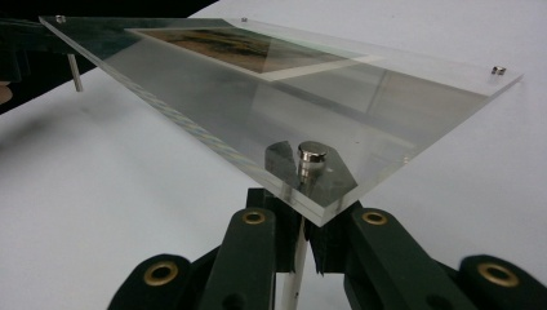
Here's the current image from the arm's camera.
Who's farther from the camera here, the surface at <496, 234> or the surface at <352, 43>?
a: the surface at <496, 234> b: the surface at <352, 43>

b

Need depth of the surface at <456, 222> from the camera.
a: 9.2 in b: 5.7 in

b

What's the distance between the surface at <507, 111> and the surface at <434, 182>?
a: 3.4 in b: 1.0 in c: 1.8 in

a

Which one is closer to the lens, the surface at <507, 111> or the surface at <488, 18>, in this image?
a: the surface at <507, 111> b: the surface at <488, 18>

a

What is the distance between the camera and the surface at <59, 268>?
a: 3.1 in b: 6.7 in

b

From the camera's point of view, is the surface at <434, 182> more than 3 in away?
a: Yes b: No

a

